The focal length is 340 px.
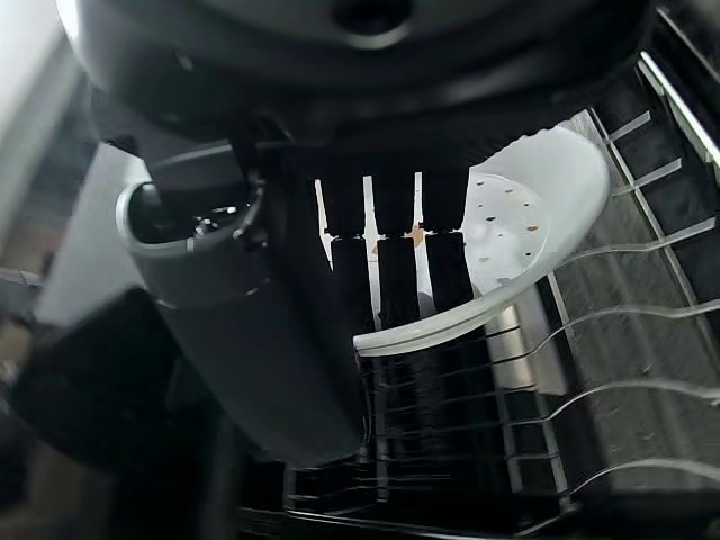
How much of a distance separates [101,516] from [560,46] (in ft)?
0.569

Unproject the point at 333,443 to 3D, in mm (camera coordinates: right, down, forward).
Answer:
(-6, 38, 79)

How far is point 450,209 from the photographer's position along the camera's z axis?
0.138 m

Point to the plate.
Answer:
[520,239]

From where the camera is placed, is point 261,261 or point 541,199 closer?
point 261,261

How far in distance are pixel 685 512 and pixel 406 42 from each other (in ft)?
0.821

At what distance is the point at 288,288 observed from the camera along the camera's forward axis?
0.178 ft

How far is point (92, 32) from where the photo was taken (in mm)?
41

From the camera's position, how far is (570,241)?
131mm

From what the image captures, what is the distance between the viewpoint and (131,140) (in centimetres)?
4.8

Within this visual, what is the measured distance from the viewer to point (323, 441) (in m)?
0.079

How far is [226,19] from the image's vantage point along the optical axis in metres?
0.039

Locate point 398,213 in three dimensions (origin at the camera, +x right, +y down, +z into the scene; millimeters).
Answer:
(16, -27, 136)

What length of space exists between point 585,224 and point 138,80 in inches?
5.83

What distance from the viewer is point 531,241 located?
0.540 ft

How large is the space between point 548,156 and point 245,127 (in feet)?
0.560

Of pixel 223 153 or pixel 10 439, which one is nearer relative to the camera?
pixel 223 153

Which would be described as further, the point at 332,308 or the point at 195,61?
the point at 332,308
